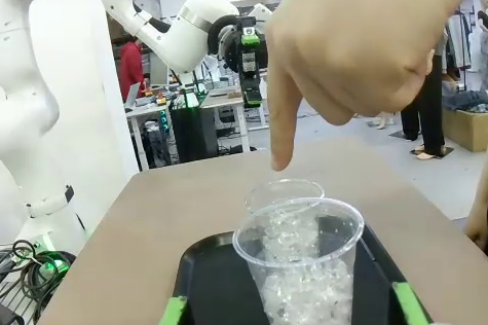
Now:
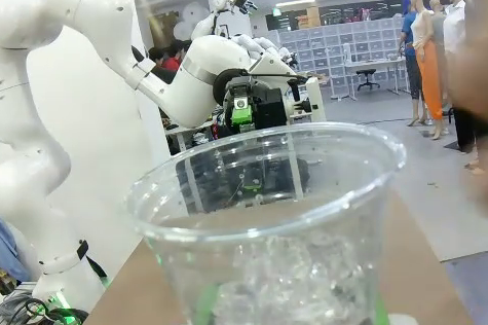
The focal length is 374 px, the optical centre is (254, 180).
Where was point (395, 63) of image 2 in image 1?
hidden
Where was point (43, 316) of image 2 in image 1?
[30, 259]
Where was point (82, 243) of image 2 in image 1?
[68, 188]
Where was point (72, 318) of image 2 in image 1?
[60, 261]
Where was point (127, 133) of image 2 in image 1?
[91, 107]
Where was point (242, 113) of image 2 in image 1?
[251, 38]
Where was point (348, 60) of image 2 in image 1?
hidden
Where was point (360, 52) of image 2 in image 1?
hidden
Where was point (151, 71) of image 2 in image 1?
[149, 21]
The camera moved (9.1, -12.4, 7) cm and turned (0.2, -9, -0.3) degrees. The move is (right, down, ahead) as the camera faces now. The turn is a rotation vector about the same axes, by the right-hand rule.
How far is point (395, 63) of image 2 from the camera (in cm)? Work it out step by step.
In image 1: hidden, so can't triangulate
Depth by eye ~ 529.4 cm
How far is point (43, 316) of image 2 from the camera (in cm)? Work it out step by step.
In image 1: (30, 259)
Lens distortion: too large to triangulate
Depth by eye ~ 68.8 cm
